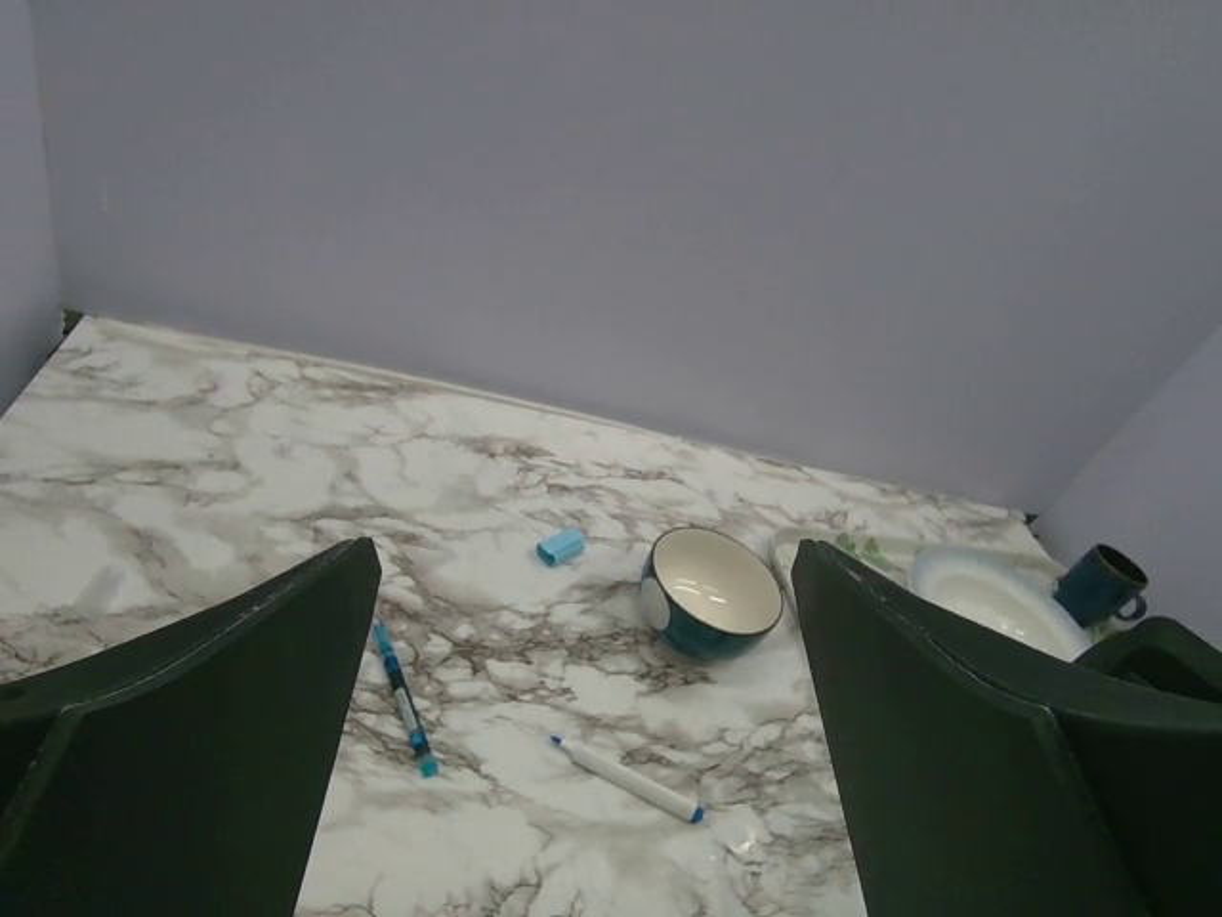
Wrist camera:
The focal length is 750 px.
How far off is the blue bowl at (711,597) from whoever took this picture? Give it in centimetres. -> Close to 63.1 centimetres.
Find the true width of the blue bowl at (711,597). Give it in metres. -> About 0.111 metres across.
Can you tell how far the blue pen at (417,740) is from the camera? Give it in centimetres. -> Close to 46.2 centimetres.
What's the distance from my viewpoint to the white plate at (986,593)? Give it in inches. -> It's about 30.4 inches away.
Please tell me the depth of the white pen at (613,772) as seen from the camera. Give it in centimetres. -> The white pen at (613,772) sits about 49.3 centimetres away.
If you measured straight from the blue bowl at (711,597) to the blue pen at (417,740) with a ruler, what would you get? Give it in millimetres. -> roughly 271 millimetres
